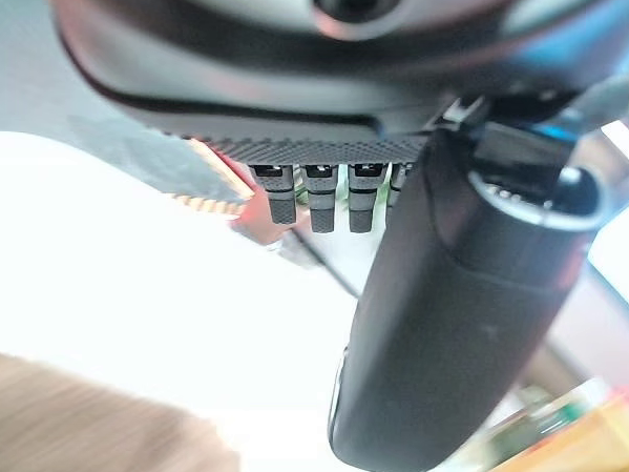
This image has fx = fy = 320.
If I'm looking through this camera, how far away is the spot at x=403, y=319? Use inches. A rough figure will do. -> In this image, the depth of the spot at x=403, y=319 is roughly 3 inches.
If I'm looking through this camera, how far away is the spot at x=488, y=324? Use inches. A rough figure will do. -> In this image, the depth of the spot at x=488, y=324 is roughly 2 inches.
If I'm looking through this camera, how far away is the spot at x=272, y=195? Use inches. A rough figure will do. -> In this image, the depth of the spot at x=272, y=195 is roughly 6 inches.
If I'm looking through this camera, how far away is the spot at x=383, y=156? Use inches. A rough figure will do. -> In this image, the depth of the spot at x=383, y=156 is roughly 3 inches.
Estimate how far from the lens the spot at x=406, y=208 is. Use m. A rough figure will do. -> The distance from the camera to the spot at x=406, y=208 is 0.07 meters.
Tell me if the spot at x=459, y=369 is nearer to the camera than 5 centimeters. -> no
